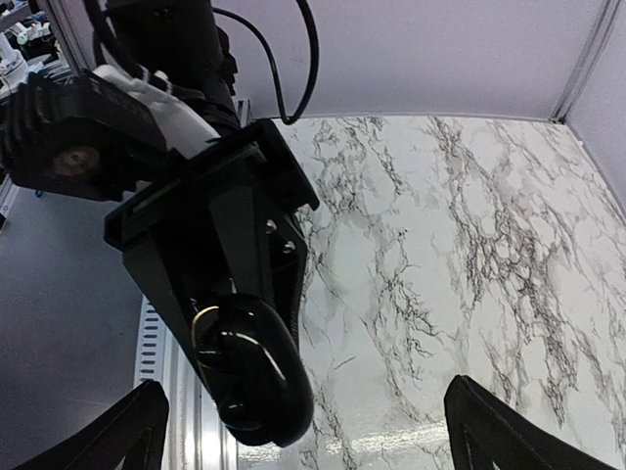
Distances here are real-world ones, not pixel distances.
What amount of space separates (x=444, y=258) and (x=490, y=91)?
0.436 metres

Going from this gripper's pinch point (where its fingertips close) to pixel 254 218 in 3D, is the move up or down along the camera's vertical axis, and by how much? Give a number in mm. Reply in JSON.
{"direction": "up", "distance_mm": 57}

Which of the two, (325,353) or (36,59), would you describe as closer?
(325,353)

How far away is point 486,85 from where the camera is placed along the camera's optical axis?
1.932 feet

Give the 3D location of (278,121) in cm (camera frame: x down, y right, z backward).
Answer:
(-19.5, -4.7, -57.3)

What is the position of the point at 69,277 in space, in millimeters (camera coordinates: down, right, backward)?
(67, -351, -417)

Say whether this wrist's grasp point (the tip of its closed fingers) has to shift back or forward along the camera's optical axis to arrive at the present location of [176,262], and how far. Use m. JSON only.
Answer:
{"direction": "forward", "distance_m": 0.044}

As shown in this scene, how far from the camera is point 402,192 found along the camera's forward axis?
0.477 metres

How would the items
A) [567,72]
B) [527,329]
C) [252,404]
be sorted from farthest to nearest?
1. [567,72]
2. [527,329]
3. [252,404]

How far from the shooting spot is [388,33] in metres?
0.503

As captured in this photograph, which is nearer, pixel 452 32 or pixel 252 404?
pixel 252 404

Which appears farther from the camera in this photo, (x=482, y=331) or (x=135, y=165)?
(x=482, y=331)

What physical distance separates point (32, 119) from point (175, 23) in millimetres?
107

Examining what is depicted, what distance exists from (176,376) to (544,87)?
34.62 inches

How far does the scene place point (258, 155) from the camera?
0.145 meters

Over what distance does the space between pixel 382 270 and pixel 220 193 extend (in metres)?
0.318

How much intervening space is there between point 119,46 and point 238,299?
14.5 cm

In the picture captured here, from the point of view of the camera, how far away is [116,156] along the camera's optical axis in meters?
0.090

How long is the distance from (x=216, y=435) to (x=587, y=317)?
0.509 meters

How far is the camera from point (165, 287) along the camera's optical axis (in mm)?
127

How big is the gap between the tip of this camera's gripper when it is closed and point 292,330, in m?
0.050

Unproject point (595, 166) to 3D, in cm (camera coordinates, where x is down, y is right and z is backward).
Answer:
(-13.7, 60.4, -51.2)

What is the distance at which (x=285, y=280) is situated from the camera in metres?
0.158

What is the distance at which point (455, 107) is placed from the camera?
25.12 inches

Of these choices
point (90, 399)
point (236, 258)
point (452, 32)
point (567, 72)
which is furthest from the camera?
point (567, 72)

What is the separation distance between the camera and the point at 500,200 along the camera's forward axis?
467 mm

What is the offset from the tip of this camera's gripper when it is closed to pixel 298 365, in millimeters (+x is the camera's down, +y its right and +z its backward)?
(-12, -3, -2)
